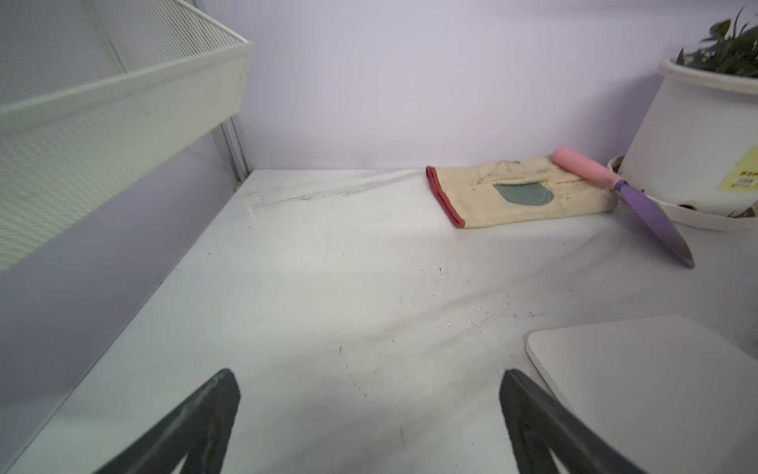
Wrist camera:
(1) Suppose I flip the picture like a mirror. Where does the trowel land relative to the glove: right or left?
Solution: left
(2) Is the trowel lost if only the left half of the frame is kept?
Solution: yes
(3) From the camera's view, if a tape measure were pulled out from the glove to reach the gripper, which way would it extend, left or right?
Solution: left
